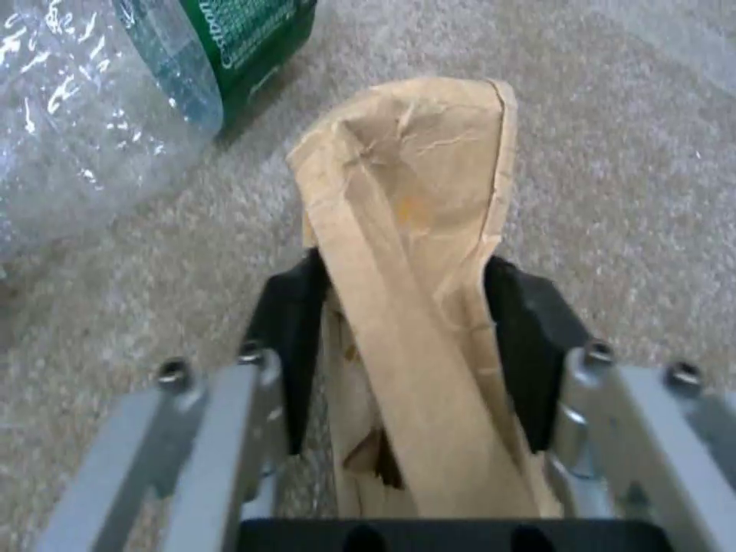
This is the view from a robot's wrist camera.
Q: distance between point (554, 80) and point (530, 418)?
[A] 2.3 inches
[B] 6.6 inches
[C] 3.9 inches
B
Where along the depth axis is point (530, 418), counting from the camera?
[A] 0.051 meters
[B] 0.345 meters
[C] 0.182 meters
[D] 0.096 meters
D
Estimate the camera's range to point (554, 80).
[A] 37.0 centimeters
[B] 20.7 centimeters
B
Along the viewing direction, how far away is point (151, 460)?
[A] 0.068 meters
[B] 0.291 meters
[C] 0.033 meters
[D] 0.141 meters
A
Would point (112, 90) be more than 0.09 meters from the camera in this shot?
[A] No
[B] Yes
B
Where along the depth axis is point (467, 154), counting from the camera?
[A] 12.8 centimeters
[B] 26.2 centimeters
A
